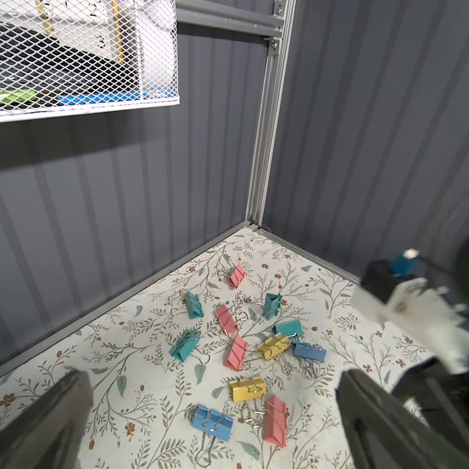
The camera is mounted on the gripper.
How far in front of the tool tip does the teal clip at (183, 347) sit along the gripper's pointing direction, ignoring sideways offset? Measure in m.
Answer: 0.238 meters
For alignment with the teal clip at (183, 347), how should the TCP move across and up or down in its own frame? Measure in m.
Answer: 0.043 meters to the left, then 0.256 meters down
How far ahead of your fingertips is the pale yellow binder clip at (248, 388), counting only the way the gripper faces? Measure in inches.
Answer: 7.2 inches
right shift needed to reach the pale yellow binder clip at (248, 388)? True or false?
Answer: True
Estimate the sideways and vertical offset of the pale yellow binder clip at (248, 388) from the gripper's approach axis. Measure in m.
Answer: 0.055 meters to the right, then 0.268 meters down
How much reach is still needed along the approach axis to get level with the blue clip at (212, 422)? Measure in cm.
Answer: 14.2 centimeters
